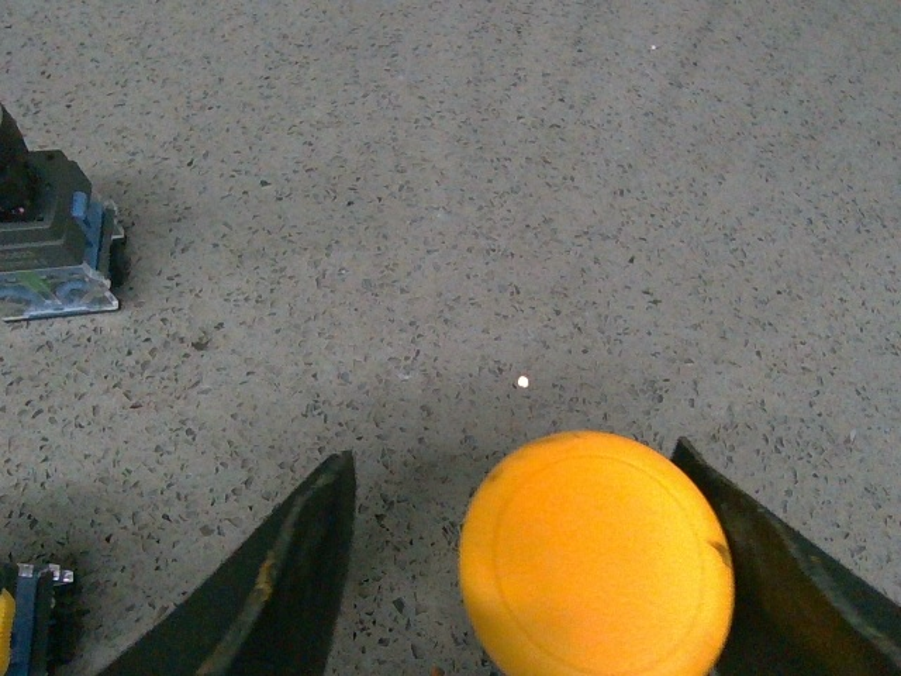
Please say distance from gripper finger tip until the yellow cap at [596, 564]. Something like 3.2 centimeters.
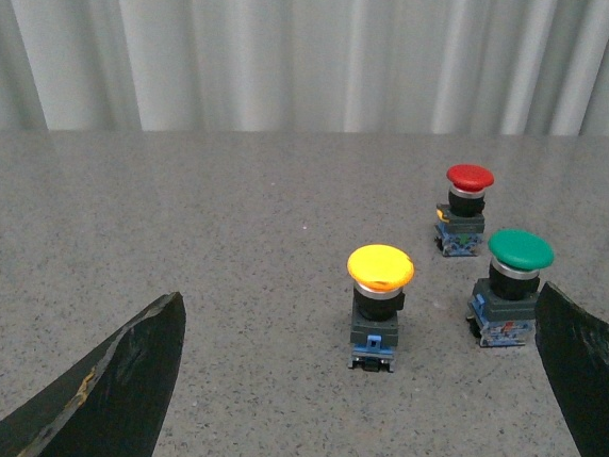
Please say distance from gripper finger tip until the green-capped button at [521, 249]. Something like 19.7 centimeters.
